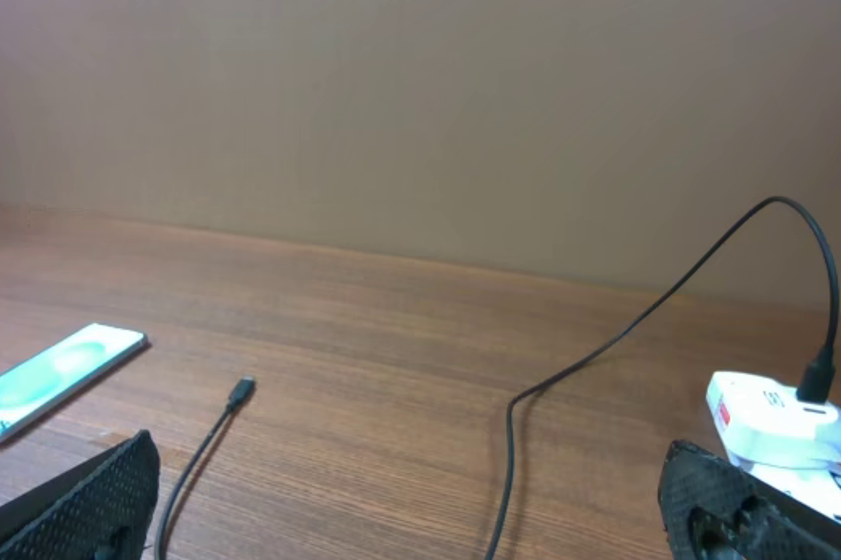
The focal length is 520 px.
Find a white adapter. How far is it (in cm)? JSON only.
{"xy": [785, 433], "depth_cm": 30.5}
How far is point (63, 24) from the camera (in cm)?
68.3
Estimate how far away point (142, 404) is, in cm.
39.7
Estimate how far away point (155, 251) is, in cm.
67.2
